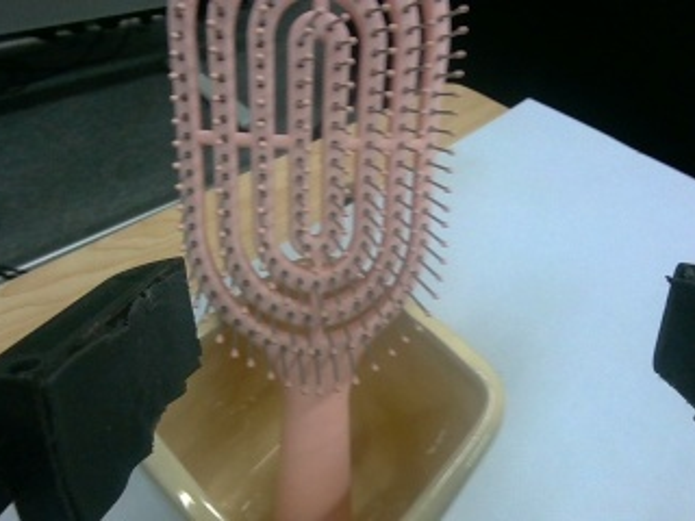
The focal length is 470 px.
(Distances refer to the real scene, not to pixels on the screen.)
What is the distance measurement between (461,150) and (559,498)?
27.6 cm

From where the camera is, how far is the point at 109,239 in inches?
12.87

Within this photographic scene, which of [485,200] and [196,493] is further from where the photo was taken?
[485,200]

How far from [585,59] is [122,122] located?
133.1 centimetres

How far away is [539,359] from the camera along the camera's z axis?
10.49 inches

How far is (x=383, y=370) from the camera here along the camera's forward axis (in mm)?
179

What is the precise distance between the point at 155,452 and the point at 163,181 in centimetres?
131.0

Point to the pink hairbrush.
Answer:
[313,185]

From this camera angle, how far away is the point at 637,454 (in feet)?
0.76

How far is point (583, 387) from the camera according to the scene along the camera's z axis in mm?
256

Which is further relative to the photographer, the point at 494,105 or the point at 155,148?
the point at 155,148

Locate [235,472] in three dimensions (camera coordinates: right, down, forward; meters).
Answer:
(-0.049, 0.094, 0.212)

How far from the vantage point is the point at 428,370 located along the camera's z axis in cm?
15.0

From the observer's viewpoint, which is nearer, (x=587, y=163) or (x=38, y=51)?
(x=587, y=163)

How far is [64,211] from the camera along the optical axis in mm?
1207

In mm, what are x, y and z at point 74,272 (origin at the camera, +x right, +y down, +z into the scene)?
(-171, 8, 308)

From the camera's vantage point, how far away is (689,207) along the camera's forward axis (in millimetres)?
375

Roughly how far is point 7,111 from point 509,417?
67.40 inches
